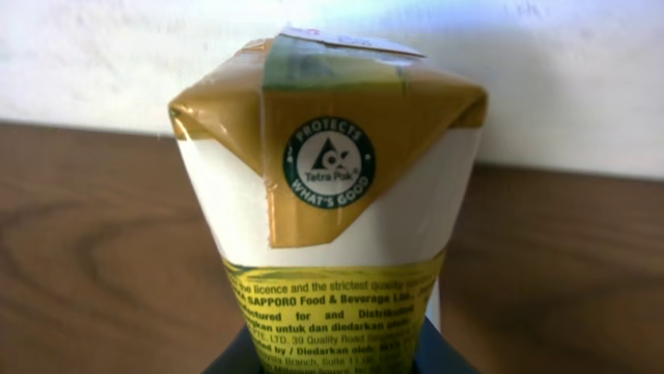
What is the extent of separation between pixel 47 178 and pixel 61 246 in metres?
0.069

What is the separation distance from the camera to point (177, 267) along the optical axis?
0.241 m

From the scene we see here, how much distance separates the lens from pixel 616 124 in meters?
0.191

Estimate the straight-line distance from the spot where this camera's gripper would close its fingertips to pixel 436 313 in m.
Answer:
0.144

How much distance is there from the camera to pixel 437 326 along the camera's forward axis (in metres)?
0.209

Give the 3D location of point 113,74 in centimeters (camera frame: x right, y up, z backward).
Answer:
(-14.3, 7.4, -22.1)

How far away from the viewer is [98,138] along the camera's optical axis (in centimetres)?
29.6

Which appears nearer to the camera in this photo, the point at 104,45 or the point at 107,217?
the point at 104,45

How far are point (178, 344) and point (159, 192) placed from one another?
11.6 centimetres

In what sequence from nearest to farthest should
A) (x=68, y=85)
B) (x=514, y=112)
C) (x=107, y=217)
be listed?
(x=514, y=112) → (x=68, y=85) → (x=107, y=217)

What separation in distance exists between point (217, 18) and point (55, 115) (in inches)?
8.39

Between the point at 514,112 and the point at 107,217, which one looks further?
the point at 107,217

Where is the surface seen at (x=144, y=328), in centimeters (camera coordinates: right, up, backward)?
(-12.5, -9.7, -22.6)

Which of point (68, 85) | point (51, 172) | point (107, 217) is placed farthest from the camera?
point (51, 172)

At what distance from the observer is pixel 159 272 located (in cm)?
24.1

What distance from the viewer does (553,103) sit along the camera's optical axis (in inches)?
7.30

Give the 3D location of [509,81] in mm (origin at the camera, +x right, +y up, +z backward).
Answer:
(96, 55, -177)

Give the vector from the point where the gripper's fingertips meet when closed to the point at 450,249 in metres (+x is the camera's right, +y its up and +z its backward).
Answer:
(0.083, -0.009, -0.133)

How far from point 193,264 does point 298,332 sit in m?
0.208

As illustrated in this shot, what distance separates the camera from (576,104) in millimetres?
183

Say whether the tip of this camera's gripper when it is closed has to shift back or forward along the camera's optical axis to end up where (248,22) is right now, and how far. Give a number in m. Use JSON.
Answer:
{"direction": "forward", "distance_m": 0.073}

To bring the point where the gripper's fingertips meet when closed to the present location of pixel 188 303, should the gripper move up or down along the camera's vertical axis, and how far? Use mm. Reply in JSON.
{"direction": "down", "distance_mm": 46}

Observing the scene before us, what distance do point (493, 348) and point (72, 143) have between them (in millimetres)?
367

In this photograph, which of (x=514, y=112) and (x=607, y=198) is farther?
(x=607, y=198)

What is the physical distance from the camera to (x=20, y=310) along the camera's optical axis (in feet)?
0.786

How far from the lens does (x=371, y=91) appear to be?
0.050m

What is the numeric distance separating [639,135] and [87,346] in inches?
14.69
